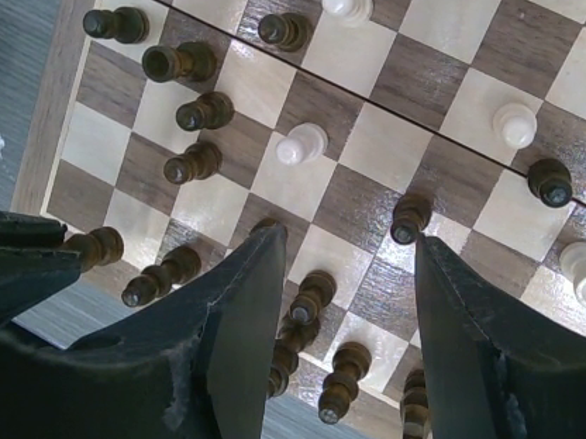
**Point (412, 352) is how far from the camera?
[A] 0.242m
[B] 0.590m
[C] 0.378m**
A

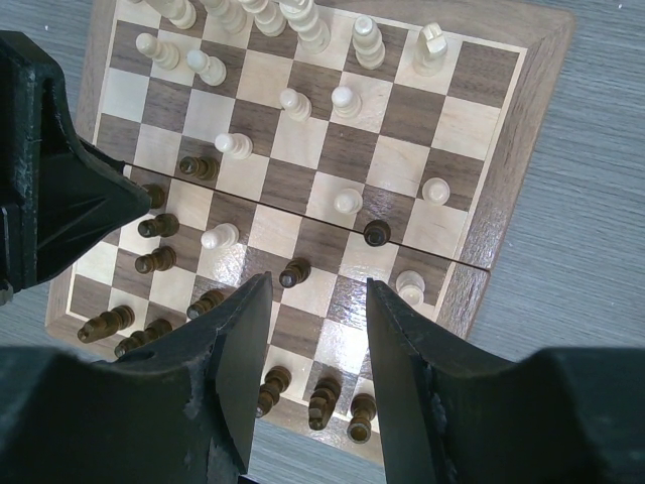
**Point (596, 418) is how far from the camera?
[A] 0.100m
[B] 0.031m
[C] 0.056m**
B

